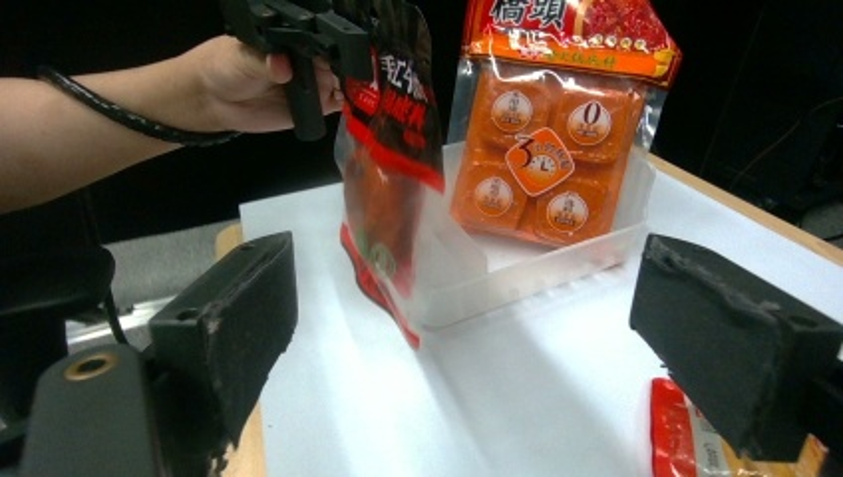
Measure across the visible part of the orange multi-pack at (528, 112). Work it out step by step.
Real span ≈ 17.8 cm
Opposite edges: (454, 102), (652, 130)
Span in the image = sqrt((652 - 454)^2 + (130 - 102)^2) = 200 px
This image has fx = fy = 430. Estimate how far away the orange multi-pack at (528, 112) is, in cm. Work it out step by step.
Distance from the camera = focal length * real span / span in the image = 430 * 17.8 / 200 = 38.3 cm
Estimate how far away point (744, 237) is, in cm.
42.1
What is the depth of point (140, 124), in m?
0.326
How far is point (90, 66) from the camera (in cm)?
92.4
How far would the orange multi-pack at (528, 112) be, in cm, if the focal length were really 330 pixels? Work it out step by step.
Distance from the camera = focal length * real span / span in the image = 330 * 17.8 / 200 = 29.4 cm
